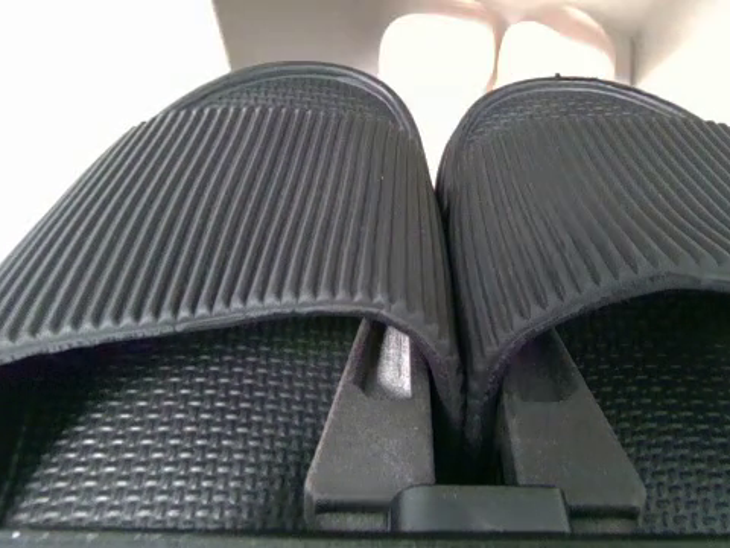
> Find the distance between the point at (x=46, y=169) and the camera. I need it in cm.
Looks like 43.7 cm.
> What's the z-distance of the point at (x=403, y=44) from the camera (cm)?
It's roughly 40.7 cm from the lens.
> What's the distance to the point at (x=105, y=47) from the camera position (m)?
That's 0.302 m.
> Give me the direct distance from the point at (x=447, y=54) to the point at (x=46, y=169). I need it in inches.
That's roughly 13.7 in.
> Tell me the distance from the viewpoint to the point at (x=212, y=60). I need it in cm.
Looks like 28.8 cm.
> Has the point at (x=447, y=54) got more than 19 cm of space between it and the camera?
yes
